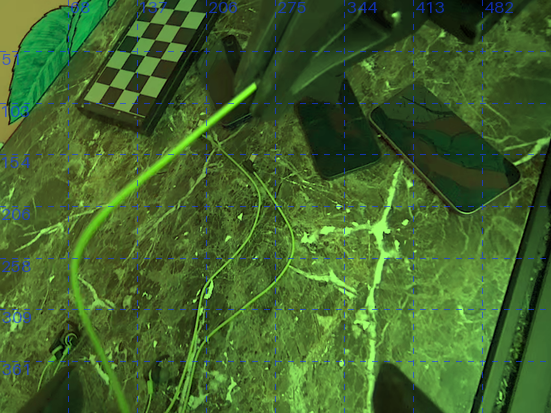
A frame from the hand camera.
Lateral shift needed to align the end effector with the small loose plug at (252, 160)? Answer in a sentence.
Centering the tool tip on the small loose plug at (252, 160) calls for a sideways translation of 32 mm to the right.
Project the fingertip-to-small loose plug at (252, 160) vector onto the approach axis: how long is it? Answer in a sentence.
The small loose plug at (252, 160) lies ahead of the gripper tips, along the gripper axis, by 340 mm.
